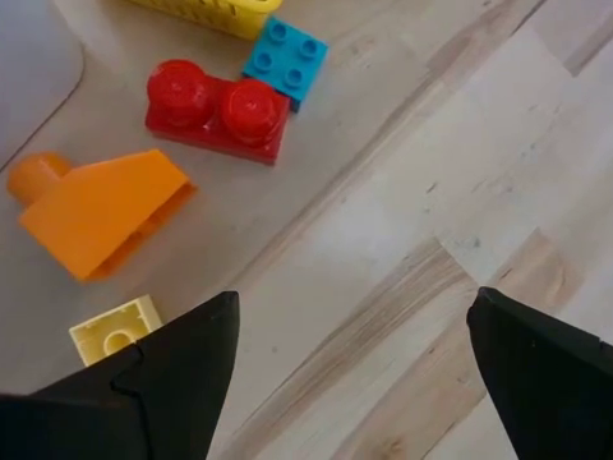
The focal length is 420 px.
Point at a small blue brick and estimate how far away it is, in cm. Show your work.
Pixel: (285, 58)
Edges: (253, 48), (315, 80)
Span in pixels = sqrt((315 - 253)^2 + (80 - 48)^2) = 70 px
Actual span: about 3.2 cm
Depth = focal length * actual span / span in pixels = 420 * 3.2 / 70 = 19.2 cm
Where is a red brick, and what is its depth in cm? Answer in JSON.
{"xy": [217, 109], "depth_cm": 18.3}
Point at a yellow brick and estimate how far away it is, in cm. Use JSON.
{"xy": [114, 329], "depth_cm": 18.2}
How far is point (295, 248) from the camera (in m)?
0.216
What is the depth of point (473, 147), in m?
0.230
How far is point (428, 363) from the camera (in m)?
0.223
